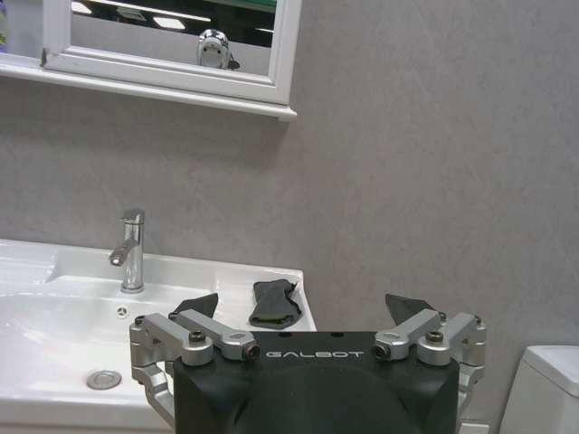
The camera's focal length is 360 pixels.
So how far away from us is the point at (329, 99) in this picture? 29.1 in.
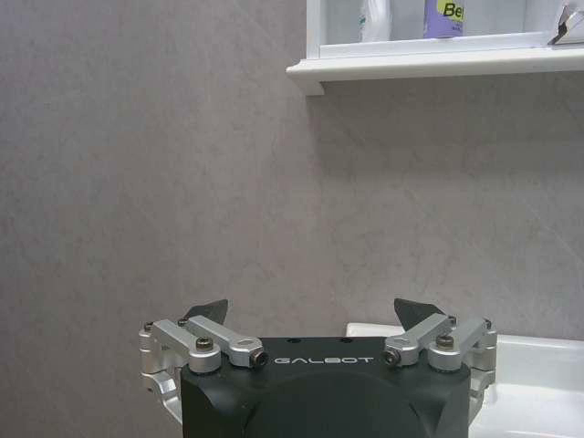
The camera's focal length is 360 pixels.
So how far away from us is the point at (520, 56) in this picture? 16.3 in.
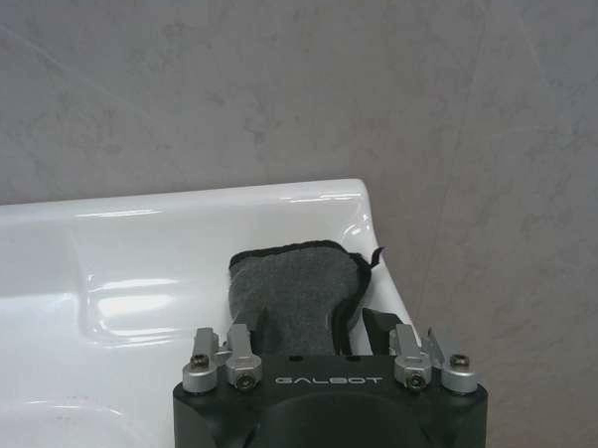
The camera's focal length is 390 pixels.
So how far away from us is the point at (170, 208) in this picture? 11.2 in.
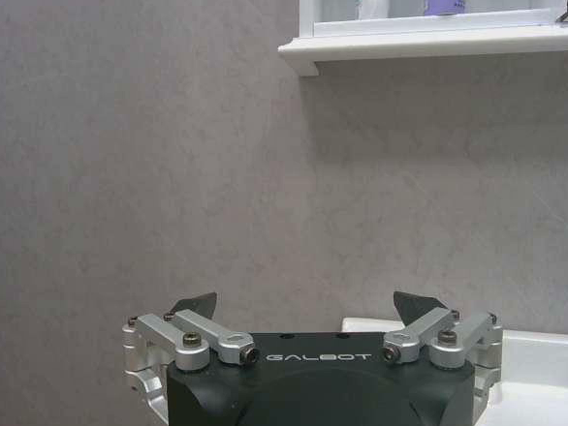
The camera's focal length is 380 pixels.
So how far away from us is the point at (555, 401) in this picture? 19.2 in.
